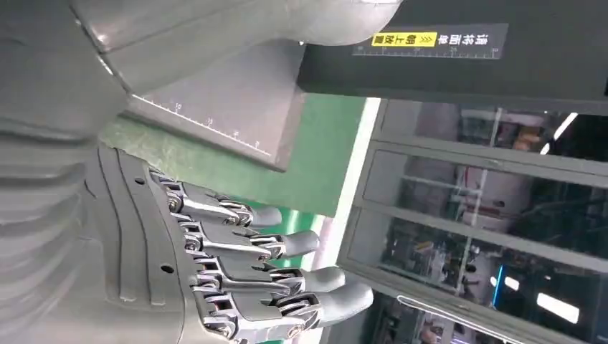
Comparing point (472, 67) with point (353, 54), the object at greater depth is point (353, 54).
A string stretched from point (504, 86) to point (543, 49) would measure 2.3 inches.
Comparing point (543, 49) and point (222, 185), the smaller distance from the camera belongs to point (543, 49).
The estimated distance from point (452, 58) to point (535, 44) is 3.6 inches.
Measured from the camera, point (452, 58) is 16.6 inches away.
In the real scene, point (472, 67) and point (353, 54) are separated by 6.9 inches, point to point.
Point (535, 44) lies at roughly 14.9 inches from the camera.
In this image, the depth of point (504, 86) is roughly 15.2 inches.
